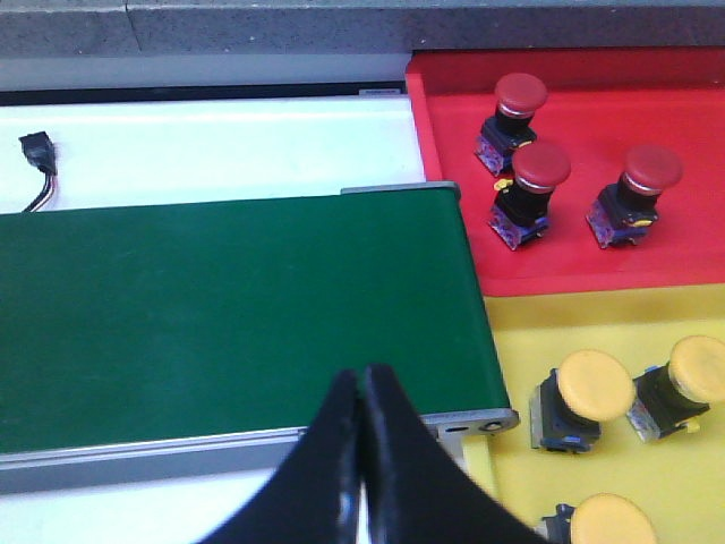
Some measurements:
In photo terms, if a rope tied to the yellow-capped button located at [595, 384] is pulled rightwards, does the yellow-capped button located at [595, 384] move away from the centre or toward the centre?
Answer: Away from the centre.
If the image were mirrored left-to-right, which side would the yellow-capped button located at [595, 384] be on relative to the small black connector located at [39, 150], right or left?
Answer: Left.
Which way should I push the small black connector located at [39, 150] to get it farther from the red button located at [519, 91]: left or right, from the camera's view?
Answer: Left.
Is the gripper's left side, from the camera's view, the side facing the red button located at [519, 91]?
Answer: No.
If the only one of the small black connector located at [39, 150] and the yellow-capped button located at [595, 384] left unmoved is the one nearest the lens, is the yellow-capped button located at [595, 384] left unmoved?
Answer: Yes.
